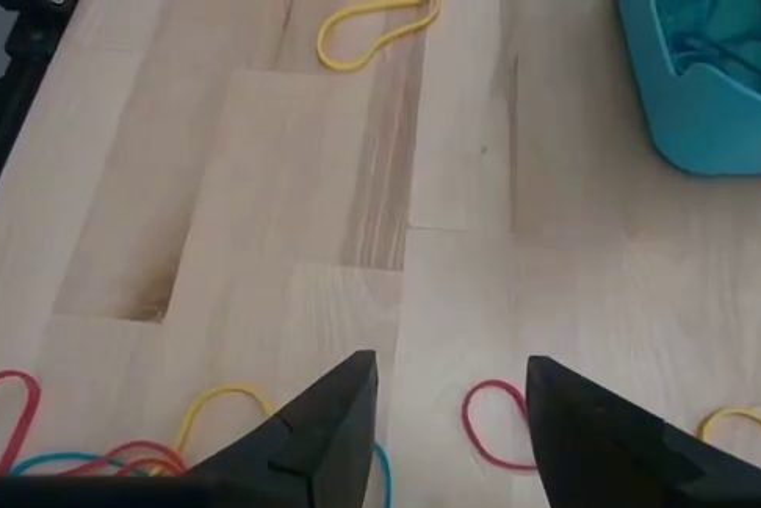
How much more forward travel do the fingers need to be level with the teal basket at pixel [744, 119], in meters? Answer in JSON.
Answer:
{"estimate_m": 0.102}
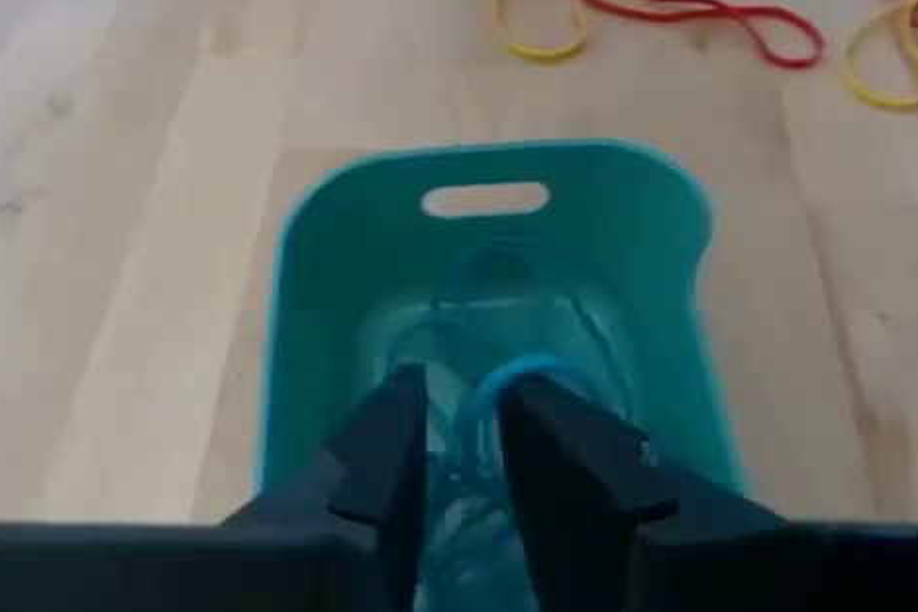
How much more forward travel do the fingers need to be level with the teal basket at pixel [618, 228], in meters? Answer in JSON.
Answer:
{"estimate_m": 0.071}
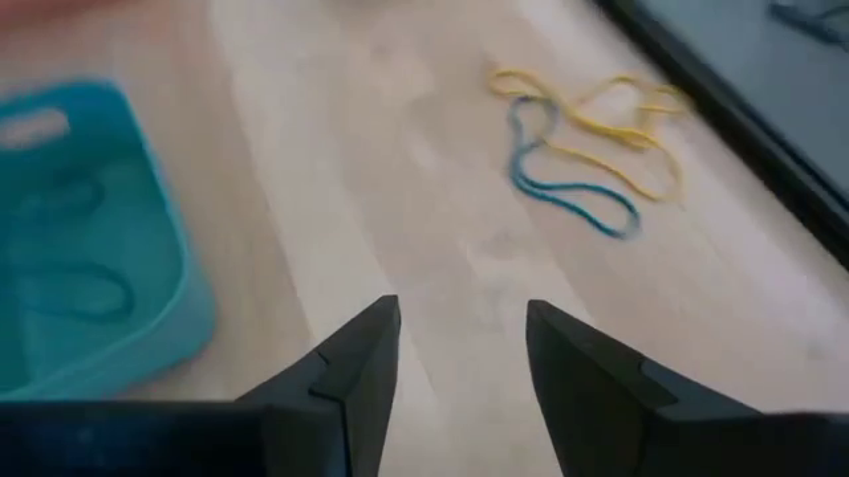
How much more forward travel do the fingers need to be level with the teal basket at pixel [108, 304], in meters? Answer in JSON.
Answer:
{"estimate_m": 0.100}
